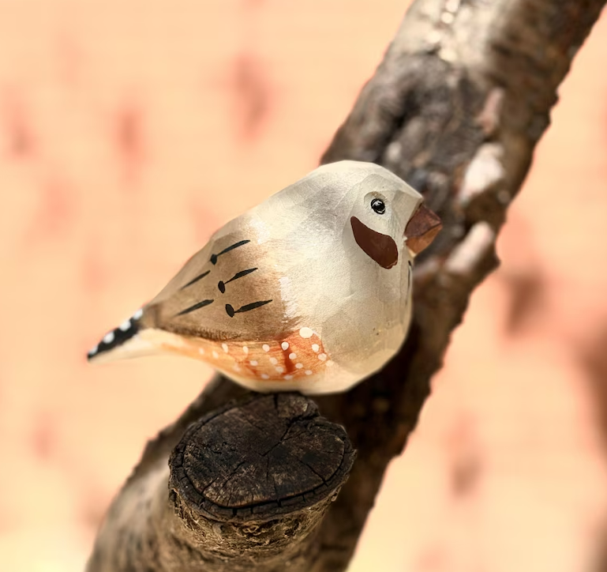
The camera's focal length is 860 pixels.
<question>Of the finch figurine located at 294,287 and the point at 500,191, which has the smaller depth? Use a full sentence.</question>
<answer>Checking the finch figurine located at 294,287 against the point at 500,191, the one with less depth is the finch figurine located at 294,287.</answer>
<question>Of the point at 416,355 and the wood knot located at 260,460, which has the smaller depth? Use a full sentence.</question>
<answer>Checking the point at 416,355 against the wood knot located at 260,460, the one with less depth is the wood knot located at 260,460.</answer>
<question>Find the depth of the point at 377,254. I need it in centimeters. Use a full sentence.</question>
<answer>Measured from the camera, the point at 377,254 is 23.4 cm away.</answer>
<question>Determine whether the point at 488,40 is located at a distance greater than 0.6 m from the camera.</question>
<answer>no</answer>
